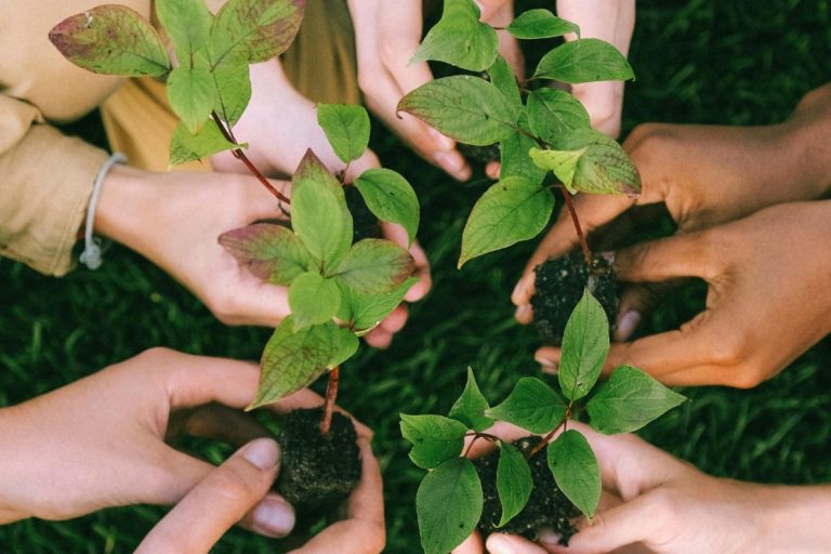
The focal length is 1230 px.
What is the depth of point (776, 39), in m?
0.887
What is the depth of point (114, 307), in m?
0.843
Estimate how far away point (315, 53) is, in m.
0.793
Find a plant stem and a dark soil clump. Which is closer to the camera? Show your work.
Plant stem: at (247, 160), depth ~ 55.4 cm
Dark soil clump: at (537, 504), depth ~ 63.9 cm
Depths: 55.4 < 63.9
Closer: plant stem
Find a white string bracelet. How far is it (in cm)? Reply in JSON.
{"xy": [88, 237], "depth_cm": 74.5}
